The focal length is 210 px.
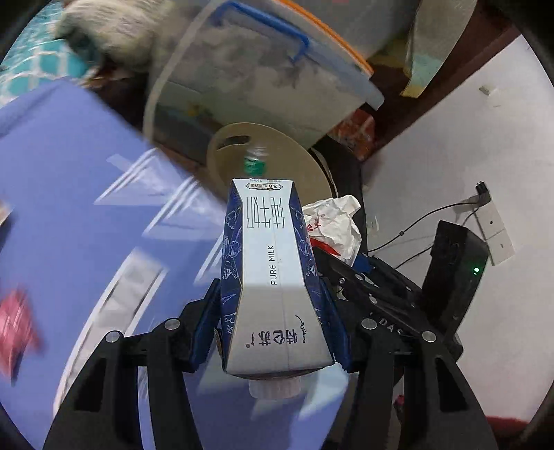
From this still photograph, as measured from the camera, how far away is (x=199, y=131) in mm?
402

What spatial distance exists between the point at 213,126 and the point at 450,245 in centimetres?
43.7

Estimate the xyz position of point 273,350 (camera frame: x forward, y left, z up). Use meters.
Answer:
(0.077, -0.001, -0.047)

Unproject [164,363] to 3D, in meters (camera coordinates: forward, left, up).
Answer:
(0.053, 0.035, -0.042)

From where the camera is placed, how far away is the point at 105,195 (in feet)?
0.491

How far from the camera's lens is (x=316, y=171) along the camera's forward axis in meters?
0.373

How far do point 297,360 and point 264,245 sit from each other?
0.058 metres

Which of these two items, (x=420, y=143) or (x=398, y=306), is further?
(x=420, y=143)

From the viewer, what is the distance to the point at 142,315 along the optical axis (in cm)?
12.8

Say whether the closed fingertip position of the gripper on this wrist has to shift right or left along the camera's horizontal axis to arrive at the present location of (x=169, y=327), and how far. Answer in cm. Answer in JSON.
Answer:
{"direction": "left", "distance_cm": 4.0}

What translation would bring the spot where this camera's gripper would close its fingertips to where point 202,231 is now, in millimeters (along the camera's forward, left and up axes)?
(54, 62, 36)

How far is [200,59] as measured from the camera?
26.0 centimetres

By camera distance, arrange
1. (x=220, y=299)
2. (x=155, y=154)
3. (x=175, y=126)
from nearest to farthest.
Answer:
(x=220, y=299) < (x=155, y=154) < (x=175, y=126)

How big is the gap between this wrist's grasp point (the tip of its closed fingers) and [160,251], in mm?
97

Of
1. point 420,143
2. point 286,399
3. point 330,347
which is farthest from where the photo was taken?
point 420,143

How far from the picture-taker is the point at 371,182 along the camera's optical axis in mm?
1006

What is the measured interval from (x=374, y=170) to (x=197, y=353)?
1.181 m

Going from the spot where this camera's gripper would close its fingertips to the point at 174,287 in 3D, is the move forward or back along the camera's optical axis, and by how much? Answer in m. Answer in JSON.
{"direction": "forward", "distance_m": 0.021}

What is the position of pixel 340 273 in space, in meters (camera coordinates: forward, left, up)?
(0.150, -0.051, -0.030)

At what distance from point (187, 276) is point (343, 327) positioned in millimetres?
130

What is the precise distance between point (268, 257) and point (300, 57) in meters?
0.315

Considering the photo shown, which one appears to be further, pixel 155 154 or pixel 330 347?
pixel 155 154

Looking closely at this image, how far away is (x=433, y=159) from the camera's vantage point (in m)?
0.684

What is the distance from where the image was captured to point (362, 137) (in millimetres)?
985

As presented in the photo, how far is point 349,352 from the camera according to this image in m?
0.063

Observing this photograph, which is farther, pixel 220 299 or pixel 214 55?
pixel 214 55

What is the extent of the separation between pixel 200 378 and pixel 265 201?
0.140 meters
